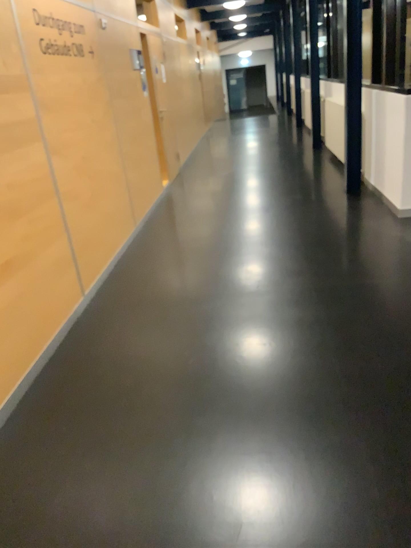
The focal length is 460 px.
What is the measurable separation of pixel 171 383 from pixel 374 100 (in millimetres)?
3854

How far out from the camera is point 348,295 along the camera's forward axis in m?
2.99

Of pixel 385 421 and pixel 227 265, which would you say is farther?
pixel 227 265

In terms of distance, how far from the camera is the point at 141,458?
1.91 meters

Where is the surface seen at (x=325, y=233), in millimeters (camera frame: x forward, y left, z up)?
(4113, -1076, 309)

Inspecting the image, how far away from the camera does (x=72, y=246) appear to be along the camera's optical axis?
10.6 ft

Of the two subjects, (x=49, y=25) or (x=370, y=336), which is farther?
(x=49, y=25)

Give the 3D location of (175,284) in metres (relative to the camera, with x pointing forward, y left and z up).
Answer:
(3.48, 0.22, -0.13)

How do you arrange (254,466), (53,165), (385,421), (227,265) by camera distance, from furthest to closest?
(227,265)
(53,165)
(385,421)
(254,466)

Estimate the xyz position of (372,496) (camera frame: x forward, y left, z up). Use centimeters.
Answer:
(161, -59, -80)

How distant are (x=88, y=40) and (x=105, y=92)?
464 millimetres

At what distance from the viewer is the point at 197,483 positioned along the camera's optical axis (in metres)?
1.75

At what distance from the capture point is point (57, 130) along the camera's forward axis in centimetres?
309

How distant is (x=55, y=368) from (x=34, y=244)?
720 millimetres

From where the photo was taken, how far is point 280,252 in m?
3.81

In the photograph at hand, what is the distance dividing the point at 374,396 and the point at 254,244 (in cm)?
215

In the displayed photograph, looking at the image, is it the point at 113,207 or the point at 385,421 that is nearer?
the point at 385,421

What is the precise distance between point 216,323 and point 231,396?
722 mm

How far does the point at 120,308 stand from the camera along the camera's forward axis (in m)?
3.24

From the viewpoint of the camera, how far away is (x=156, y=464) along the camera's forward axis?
187 centimetres

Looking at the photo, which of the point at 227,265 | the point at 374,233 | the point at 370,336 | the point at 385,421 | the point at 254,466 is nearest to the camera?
the point at 254,466

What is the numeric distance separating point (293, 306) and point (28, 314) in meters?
1.59

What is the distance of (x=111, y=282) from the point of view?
3662mm
